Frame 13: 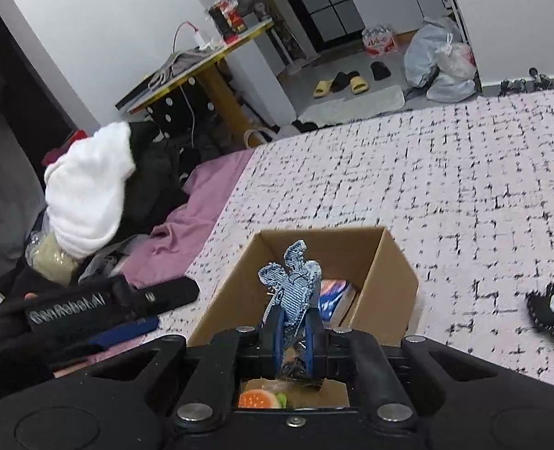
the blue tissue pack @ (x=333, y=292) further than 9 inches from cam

yes

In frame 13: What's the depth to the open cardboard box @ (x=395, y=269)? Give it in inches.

10.1 inches

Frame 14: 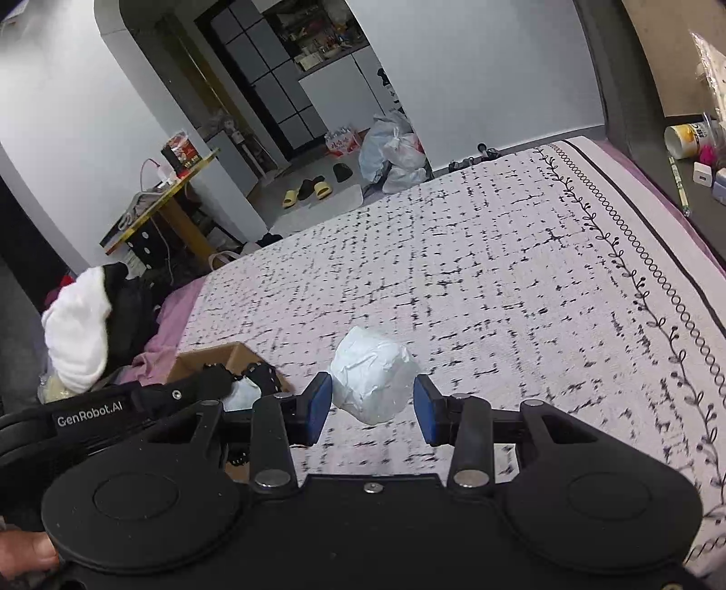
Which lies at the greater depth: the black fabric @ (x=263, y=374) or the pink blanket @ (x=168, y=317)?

the pink blanket

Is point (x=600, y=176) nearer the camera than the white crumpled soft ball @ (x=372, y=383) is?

no

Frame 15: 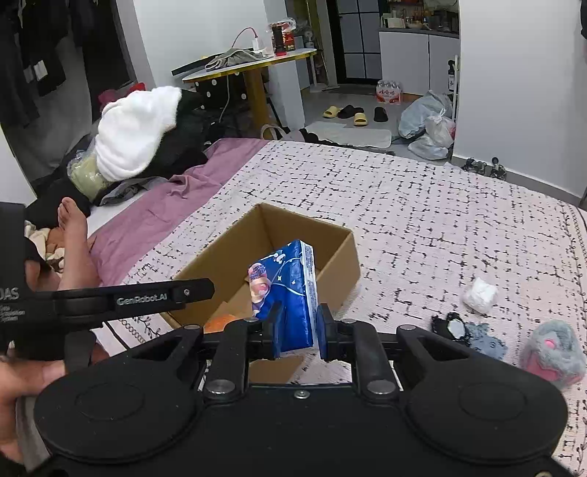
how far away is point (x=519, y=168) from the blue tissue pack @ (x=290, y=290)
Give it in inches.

65.1 inches

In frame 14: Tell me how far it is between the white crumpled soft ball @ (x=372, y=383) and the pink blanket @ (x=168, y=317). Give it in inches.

33.9 inches

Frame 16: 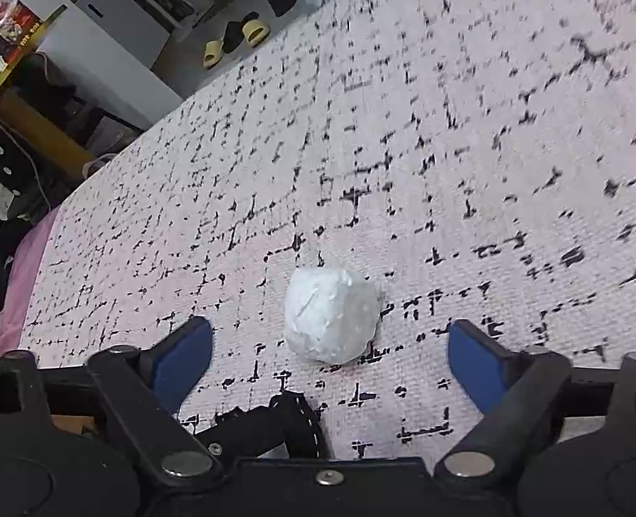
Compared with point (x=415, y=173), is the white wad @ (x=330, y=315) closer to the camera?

yes

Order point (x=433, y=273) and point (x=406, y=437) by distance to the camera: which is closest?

point (x=406, y=437)

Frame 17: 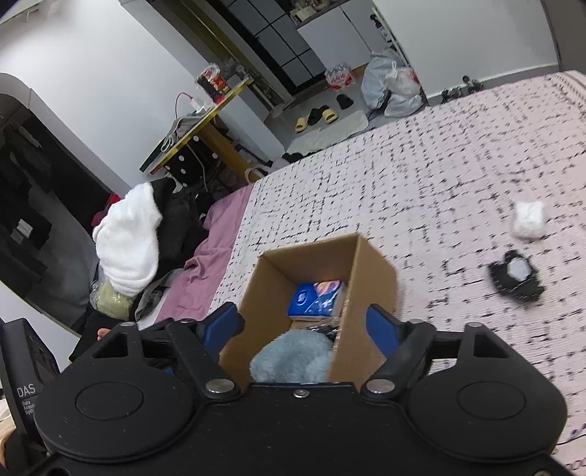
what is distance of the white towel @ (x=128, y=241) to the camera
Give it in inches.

28.6 inches

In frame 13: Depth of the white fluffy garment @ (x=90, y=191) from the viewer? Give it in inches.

29.8 inches

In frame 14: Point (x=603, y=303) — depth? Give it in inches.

11.0 inches

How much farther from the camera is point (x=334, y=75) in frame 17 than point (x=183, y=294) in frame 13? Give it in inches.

79.7 inches

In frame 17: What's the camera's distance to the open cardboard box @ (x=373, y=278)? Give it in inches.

9.9 inches

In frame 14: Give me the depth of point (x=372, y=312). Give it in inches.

17.1 inches

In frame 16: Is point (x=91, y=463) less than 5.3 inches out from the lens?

yes

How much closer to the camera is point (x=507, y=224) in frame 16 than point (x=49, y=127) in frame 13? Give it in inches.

81.2 inches

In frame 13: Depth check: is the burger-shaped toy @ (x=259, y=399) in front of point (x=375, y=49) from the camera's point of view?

yes

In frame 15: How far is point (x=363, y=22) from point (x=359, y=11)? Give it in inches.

6.1 inches

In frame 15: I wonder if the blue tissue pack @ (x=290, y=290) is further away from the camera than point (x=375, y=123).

no

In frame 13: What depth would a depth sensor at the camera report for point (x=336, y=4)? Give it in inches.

105.8 inches

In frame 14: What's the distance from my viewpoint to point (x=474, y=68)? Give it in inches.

44.5 inches

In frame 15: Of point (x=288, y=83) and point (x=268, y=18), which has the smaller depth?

point (x=268, y=18)

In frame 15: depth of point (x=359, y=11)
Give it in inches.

87.3 inches

